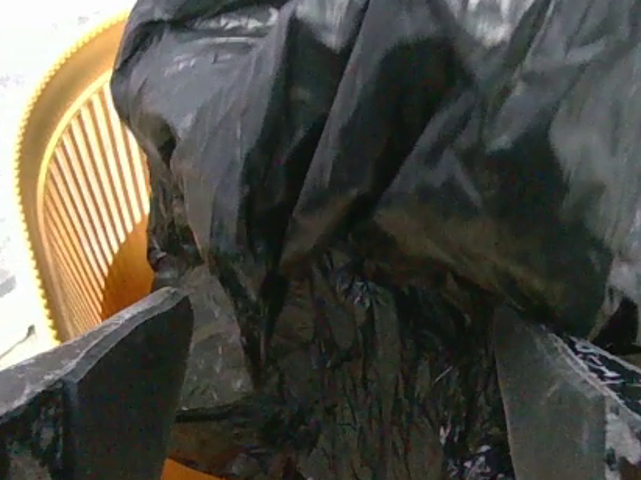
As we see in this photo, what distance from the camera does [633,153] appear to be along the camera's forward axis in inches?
4.39

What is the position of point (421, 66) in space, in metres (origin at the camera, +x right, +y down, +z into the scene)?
(0.017, -0.029, 0.110)

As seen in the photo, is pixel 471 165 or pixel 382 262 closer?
pixel 471 165

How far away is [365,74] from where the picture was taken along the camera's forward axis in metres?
0.114

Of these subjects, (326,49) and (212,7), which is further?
(212,7)

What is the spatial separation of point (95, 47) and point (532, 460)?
180mm

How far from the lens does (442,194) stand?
0.115m

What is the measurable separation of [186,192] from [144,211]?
0.155 m

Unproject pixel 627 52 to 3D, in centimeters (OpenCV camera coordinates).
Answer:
(5.1, -3.1, 10.7)

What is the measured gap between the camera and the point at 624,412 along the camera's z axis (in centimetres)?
7.9

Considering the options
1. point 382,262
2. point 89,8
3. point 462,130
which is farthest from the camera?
point 89,8

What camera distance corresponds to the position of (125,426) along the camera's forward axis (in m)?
0.114

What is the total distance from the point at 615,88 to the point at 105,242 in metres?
0.210

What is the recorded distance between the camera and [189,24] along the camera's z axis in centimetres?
15.2

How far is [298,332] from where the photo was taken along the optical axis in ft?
0.490

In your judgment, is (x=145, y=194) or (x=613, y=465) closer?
(x=613, y=465)

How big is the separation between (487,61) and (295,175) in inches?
1.71

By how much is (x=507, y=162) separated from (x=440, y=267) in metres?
0.027

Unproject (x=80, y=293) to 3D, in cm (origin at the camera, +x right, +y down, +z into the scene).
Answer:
(-7.9, 1.8, 22.9)

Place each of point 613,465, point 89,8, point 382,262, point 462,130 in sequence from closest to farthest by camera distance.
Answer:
point 613,465 → point 462,130 → point 382,262 → point 89,8

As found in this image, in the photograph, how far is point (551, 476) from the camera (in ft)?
0.336

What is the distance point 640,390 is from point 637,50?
56mm

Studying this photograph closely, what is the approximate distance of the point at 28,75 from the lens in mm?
592
